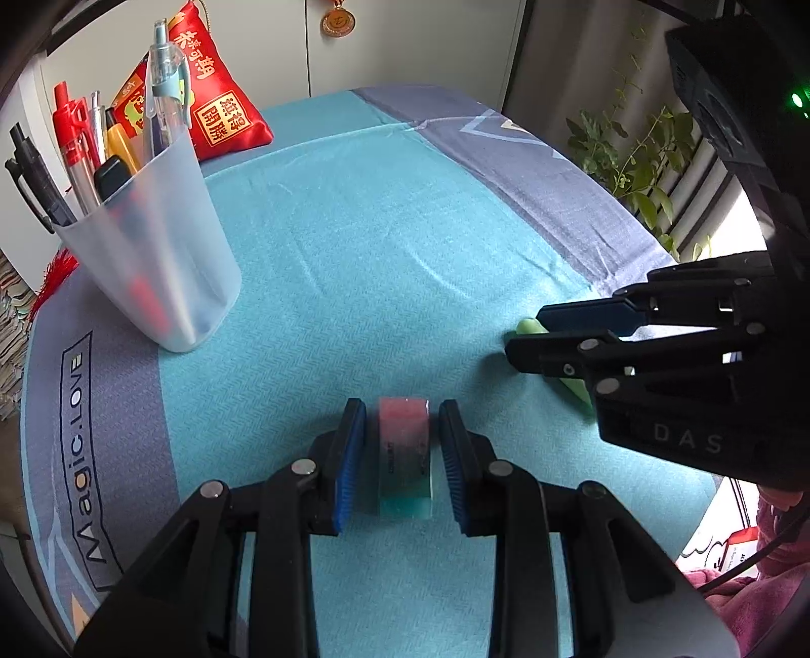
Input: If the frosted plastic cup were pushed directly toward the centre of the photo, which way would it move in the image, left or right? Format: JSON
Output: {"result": "right"}
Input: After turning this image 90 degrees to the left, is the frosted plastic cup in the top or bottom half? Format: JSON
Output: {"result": "bottom"}
